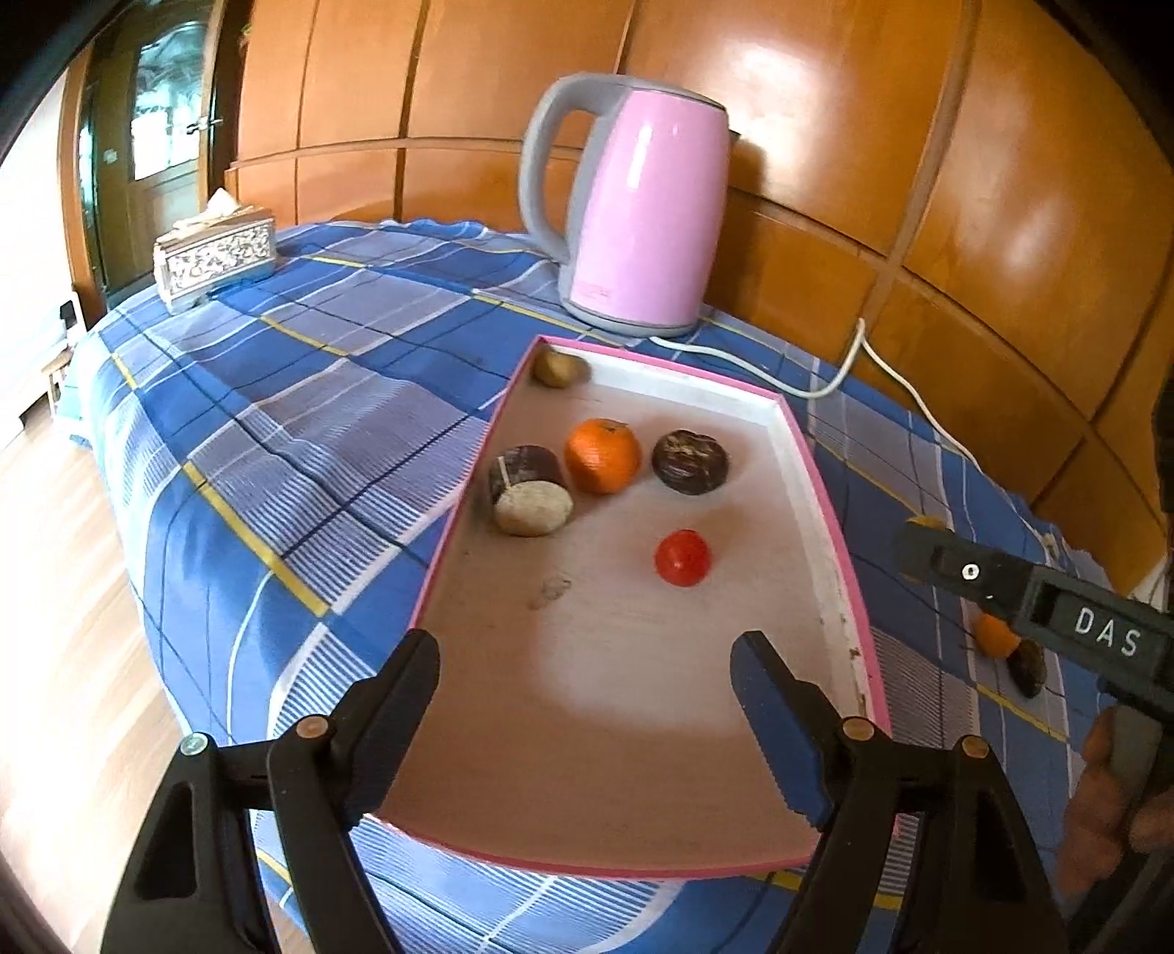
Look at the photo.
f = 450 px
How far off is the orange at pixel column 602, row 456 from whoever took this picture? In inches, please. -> around 8.5 inches
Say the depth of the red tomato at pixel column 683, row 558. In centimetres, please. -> around 19.2 centimetres
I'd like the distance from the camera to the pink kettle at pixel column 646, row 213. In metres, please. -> around 0.311 metres
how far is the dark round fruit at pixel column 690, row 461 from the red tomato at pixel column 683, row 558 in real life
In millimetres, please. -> around 67 millimetres
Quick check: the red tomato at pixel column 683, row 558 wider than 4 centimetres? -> no
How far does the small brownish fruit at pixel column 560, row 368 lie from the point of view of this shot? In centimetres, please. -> around 28.7 centimetres
